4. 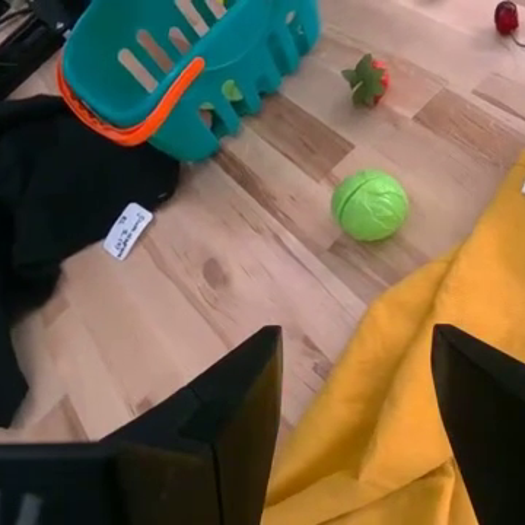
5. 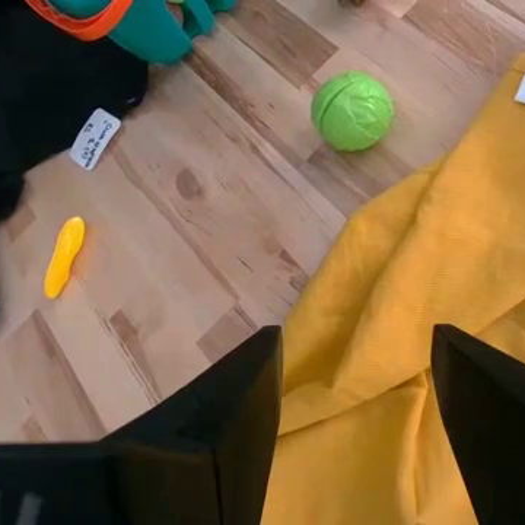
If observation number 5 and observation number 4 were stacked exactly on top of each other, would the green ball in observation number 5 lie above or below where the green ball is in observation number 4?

above

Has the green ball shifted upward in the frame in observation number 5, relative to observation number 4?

yes

